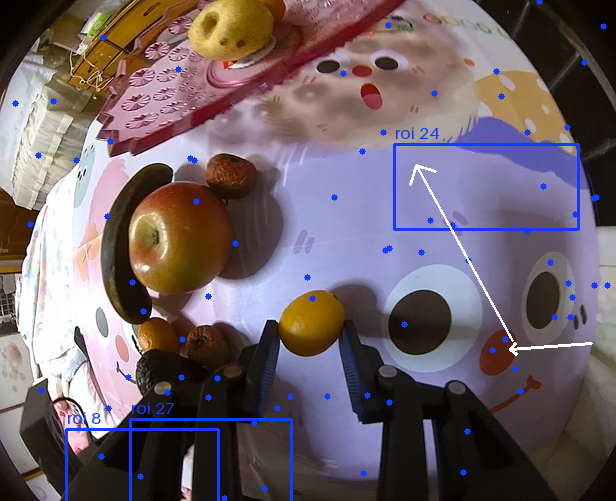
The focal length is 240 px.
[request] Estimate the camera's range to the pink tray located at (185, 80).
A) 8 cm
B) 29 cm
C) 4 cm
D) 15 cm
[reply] D) 15 cm
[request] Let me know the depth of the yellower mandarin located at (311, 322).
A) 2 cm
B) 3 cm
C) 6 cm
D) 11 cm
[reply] D) 11 cm
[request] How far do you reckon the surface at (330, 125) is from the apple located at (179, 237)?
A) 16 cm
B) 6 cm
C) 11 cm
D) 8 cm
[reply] C) 11 cm
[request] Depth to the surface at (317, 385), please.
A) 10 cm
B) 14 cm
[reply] B) 14 cm
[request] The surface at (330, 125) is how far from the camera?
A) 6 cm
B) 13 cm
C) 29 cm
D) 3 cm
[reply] B) 13 cm
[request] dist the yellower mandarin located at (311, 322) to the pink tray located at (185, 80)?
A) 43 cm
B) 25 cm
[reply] B) 25 cm
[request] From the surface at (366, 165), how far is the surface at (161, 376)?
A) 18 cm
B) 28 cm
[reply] A) 18 cm
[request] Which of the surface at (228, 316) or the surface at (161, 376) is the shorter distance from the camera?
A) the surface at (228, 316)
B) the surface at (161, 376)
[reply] B) the surface at (161, 376)
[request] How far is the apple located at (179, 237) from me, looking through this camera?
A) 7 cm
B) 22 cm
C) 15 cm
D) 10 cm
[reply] D) 10 cm
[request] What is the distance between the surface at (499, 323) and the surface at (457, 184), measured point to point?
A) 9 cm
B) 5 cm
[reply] A) 9 cm
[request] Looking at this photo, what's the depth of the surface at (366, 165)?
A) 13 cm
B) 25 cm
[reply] A) 13 cm
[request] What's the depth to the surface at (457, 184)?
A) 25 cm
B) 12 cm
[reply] B) 12 cm
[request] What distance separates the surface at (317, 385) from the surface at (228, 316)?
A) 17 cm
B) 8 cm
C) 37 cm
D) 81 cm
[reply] B) 8 cm
